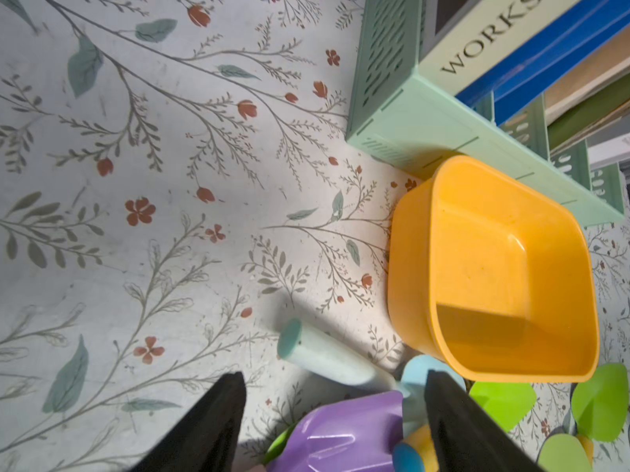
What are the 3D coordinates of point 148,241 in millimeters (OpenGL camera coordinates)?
(-104, -3, -172)

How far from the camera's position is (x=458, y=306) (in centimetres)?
27.0

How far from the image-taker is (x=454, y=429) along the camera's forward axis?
0.236 ft

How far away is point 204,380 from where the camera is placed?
0.562ft

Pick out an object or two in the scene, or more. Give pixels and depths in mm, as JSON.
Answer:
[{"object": "purple shovel", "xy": [342, 437], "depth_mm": 180}]

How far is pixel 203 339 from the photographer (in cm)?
17.5

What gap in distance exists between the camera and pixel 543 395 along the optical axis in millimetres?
303

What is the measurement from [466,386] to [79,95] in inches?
14.97

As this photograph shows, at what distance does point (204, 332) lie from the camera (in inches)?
6.91

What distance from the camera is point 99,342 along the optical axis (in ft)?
0.508

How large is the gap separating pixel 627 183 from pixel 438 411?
87.9 cm

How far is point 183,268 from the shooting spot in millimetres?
178

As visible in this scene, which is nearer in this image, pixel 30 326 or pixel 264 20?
pixel 30 326

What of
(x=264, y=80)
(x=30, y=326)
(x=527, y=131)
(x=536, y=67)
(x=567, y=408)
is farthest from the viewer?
(x=567, y=408)

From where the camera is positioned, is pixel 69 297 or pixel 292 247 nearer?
pixel 69 297

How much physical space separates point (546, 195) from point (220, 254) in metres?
0.324

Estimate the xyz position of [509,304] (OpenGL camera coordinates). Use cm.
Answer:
(23.4, -7.7, -30.3)

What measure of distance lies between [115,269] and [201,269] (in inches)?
1.81
